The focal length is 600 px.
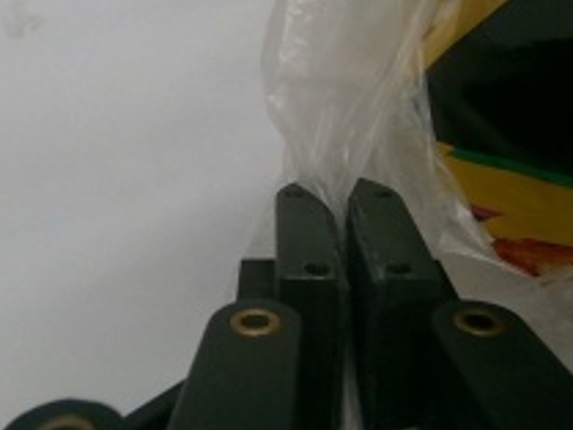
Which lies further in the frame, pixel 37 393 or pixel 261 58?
pixel 261 58

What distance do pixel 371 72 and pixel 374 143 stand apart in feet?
0.06

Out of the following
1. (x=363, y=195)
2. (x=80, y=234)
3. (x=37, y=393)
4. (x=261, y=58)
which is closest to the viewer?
(x=363, y=195)

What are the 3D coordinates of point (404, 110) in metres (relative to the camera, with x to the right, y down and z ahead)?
(0.024, -0.021, 0.122)

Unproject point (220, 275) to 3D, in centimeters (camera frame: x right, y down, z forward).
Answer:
(-1.6, 1.5, 14.5)

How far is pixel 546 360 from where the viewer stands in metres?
0.07

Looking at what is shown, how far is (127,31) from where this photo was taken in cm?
18.8

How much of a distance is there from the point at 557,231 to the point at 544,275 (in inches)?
0.56

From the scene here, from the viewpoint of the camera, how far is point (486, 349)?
68mm

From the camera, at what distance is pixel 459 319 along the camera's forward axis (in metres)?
0.07

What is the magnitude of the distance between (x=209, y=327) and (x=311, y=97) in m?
0.08

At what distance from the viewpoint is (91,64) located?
0.586 feet

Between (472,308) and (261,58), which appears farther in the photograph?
(261,58)

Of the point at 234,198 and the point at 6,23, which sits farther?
the point at 6,23

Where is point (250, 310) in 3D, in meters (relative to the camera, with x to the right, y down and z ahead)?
(-0.005, 0.012, 0.075)

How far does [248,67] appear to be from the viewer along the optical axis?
0.601ft

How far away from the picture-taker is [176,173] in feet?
0.53

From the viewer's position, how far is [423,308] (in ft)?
0.26

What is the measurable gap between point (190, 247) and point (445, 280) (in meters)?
0.08

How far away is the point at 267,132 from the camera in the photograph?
17.0 cm

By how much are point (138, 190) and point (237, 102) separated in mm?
41

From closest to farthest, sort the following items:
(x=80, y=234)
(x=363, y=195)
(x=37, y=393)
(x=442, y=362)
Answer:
(x=442, y=362)
(x=363, y=195)
(x=37, y=393)
(x=80, y=234)
